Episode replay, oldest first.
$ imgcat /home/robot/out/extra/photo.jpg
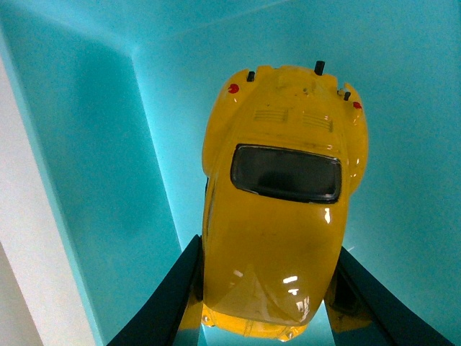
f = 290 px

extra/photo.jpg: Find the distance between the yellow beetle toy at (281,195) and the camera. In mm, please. Around 68 mm.
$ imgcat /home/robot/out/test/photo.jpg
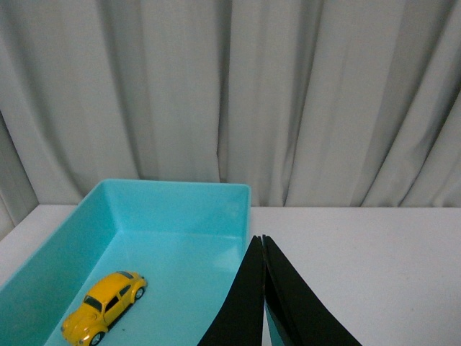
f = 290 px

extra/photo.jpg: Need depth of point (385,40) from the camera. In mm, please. 185 mm or so.
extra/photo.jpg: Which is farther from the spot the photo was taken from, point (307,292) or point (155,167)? I'd go with point (155,167).
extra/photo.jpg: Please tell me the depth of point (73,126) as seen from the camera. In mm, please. The depth is 151 mm.
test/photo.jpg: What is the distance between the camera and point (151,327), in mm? Roughly 345 mm.
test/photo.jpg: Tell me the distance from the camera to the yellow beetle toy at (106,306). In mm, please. Depth: 329 mm.
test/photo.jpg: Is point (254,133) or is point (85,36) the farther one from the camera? My answer is point (254,133).
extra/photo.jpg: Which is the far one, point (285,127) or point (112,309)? Point (112,309).
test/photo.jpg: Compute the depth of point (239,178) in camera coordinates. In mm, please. Looks like 525 mm.
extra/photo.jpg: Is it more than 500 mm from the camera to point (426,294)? No.
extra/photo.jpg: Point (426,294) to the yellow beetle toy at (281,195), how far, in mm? My estimate is 212 mm.
